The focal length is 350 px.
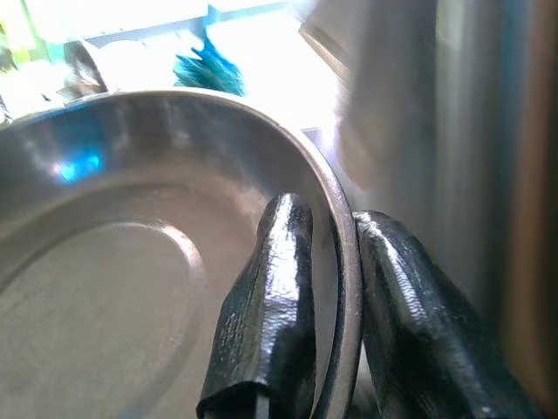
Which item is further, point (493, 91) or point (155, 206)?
point (155, 206)

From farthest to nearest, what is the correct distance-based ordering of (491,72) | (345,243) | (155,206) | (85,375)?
(155,206)
(491,72)
(85,375)
(345,243)

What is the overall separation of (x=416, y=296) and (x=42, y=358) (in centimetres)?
13.3

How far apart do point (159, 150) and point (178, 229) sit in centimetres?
4.2

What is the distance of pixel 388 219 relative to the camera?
85 mm

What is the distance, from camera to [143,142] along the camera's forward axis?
17.1cm

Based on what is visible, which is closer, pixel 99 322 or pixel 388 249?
pixel 388 249

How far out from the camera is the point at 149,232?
159 mm

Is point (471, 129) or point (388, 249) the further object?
point (471, 129)

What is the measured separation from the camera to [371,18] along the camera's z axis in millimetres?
227

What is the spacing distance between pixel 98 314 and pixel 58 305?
0.02 m

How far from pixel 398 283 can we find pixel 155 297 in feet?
0.33

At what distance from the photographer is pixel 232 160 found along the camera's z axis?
15.3 centimetres

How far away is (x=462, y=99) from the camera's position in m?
0.15

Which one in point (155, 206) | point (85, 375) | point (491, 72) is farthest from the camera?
point (155, 206)

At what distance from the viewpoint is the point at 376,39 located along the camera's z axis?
0.752 feet

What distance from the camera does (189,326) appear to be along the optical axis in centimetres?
12.4

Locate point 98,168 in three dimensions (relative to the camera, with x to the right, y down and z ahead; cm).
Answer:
(-9.2, -1.8, 17.7)

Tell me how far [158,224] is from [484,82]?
0.15 meters

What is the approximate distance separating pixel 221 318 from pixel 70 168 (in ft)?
0.50

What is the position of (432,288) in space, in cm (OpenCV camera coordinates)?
(2.8, 1.5, 6.3)

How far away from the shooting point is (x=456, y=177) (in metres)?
0.17

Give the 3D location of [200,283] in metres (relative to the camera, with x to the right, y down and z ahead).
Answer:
(-0.030, 0.031, 0.135)
